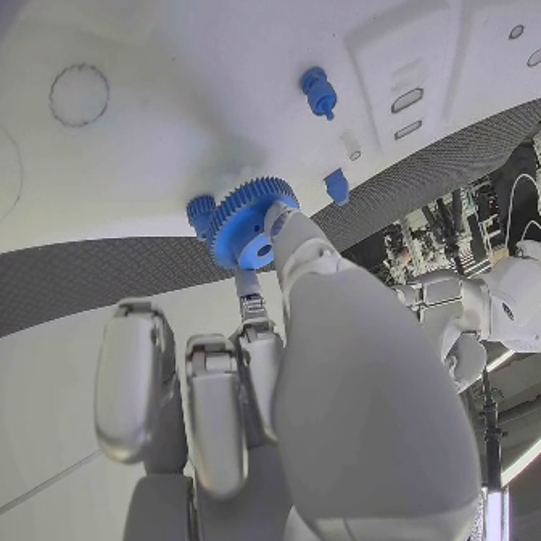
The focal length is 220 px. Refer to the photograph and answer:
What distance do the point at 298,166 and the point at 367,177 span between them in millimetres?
112

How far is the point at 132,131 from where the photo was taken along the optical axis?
0.282ft

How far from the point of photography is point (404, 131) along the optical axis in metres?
0.151

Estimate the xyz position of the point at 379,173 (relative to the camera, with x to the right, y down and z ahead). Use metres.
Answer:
(0.127, -0.099, 0.237)

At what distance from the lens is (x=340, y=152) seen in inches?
6.74

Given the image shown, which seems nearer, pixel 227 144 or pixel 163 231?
pixel 227 144

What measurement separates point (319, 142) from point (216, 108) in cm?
8.2

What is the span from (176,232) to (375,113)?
0.173m

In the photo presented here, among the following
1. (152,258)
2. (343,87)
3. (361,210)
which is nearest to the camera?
(343,87)

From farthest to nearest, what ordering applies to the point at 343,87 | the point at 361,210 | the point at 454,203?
the point at 454,203, the point at 361,210, the point at 343,87

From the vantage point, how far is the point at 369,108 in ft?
0.405

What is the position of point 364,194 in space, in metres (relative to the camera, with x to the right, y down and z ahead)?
(0.131, -0.091, 0.290)

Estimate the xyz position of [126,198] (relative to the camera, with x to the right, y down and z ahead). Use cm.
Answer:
(-9.0, -3.8, 12.1)

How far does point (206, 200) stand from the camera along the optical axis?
157 mm

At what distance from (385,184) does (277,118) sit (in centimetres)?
22.4

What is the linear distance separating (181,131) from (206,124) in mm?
13

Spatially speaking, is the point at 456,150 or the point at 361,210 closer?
the point at 456,150

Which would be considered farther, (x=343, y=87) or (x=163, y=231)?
(x=163, y=231)

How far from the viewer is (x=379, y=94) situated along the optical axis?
0.359 feet

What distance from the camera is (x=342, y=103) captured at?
120 millimetres

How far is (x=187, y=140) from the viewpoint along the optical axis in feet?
0.356

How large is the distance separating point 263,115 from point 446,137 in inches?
8.69

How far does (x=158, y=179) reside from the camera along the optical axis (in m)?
0.123
